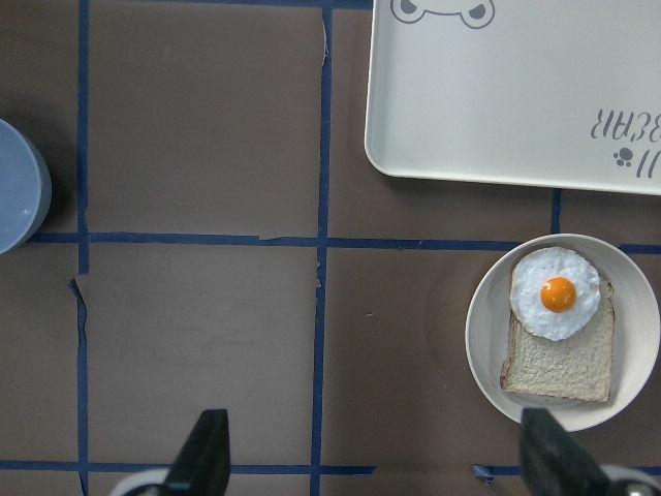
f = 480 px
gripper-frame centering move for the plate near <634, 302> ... Right by 287 millimetres; down by 31 millimetres.
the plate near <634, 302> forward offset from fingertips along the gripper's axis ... 319 millimetres.
